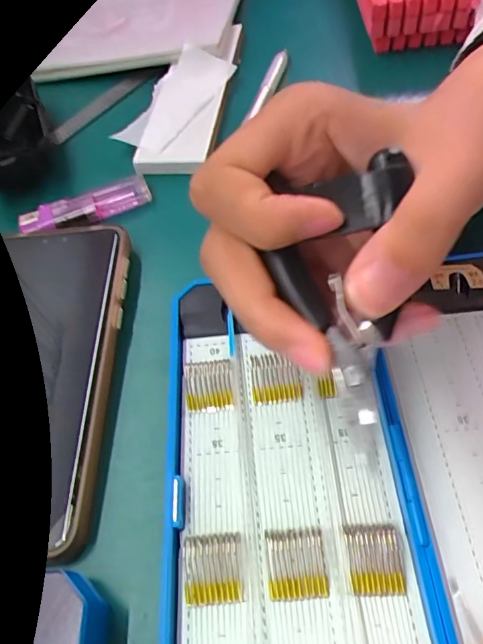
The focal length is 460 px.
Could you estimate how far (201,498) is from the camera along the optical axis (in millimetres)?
177

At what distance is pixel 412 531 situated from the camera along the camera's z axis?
15.7 cm

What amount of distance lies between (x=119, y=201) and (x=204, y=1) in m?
0.528

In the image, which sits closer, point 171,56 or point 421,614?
point 421,614

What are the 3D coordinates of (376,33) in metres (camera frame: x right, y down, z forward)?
(0.095, -0.203, 0.325)

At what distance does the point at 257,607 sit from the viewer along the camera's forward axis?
155 mm

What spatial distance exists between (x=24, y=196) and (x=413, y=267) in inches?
10.88

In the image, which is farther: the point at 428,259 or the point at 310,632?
the point at 310,632

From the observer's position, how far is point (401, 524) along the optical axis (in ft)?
0.536

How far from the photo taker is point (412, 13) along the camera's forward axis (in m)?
0.319

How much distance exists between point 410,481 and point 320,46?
0.343 meters

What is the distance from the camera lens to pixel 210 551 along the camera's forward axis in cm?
16.1

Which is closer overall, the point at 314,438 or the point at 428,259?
the point at 428,259

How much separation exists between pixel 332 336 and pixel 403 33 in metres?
0.294

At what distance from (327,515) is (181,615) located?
6.0 centimetres

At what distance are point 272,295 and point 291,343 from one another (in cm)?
1.7

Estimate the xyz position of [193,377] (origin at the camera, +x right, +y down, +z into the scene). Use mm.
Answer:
(-21, 24, 202)

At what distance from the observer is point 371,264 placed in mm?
124

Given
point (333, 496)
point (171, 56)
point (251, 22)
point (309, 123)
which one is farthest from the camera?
point (251, 22)

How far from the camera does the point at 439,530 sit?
16.2 centimetres

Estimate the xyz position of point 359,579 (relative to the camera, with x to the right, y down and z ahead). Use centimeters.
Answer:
(3.9, 8.6, 15.4)

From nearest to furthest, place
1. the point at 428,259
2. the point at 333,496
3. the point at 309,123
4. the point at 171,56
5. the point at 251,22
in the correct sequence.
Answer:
the point at 428,259 → the point at 309,123 → the point at 333,496 → the point at 171,56 → the point at 251,22

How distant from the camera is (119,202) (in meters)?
0.284
